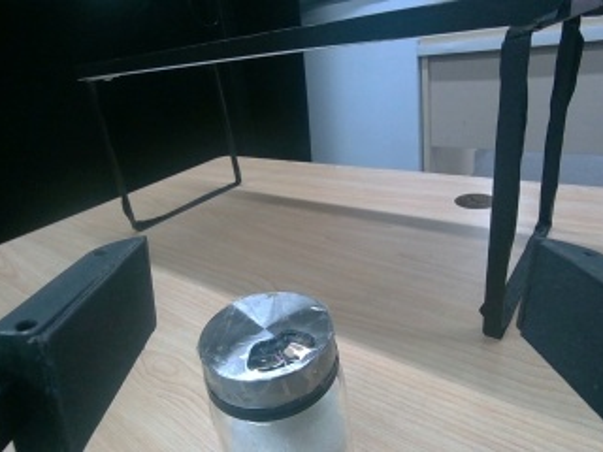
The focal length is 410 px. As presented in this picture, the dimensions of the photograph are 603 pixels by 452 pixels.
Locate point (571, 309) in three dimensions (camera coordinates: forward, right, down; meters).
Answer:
(0.084, 0.055, 0.017)

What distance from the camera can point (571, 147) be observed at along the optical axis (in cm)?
149.7

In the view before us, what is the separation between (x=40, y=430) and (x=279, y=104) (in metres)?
1.909

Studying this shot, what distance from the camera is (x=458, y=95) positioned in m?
1.666

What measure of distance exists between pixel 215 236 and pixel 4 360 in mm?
506

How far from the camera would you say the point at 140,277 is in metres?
0.088

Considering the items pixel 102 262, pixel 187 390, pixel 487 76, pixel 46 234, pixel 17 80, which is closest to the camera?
pixel 102 262

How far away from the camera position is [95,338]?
72 millimetres

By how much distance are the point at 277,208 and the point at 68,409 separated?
1.889 feet

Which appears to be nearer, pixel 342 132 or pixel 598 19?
pixel 598 19

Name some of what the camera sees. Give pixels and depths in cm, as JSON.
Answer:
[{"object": "standing jar", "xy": [274, 381], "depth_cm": 18.1}]

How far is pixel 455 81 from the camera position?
1652mm

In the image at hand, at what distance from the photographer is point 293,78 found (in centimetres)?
188.9

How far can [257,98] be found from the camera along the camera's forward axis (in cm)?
179.4

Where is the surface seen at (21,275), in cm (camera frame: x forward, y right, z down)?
(52.1, -36.0, 6.4)

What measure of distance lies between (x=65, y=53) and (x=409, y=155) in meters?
1.386

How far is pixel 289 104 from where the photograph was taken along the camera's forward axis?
1917 mm

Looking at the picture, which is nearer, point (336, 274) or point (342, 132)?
point (336, 274)
